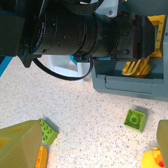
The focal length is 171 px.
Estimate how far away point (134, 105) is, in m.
0.346
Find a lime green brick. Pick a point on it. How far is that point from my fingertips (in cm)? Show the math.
Where the fingertips would meet: pixel (99, 128), depth ≈ 9.3 cm
Lime green brick: pixel (135, 119), depth ≈ 31.5 cm
Ahead = object depth - fingertip depth = 31.5 - 9.3 = 22.2 cm
Right of the fingertips ≈ 7.1 cm
Down from the fingertips ≈ 6.6 cm
Total distance = √(ahead² + right² + down²) = √(22.2² + 7.1² + 6.6²) = 24.2 cm
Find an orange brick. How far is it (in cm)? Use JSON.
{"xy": [41, 157], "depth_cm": 35.4}
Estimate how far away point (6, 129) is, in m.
0.077
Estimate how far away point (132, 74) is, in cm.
34.0
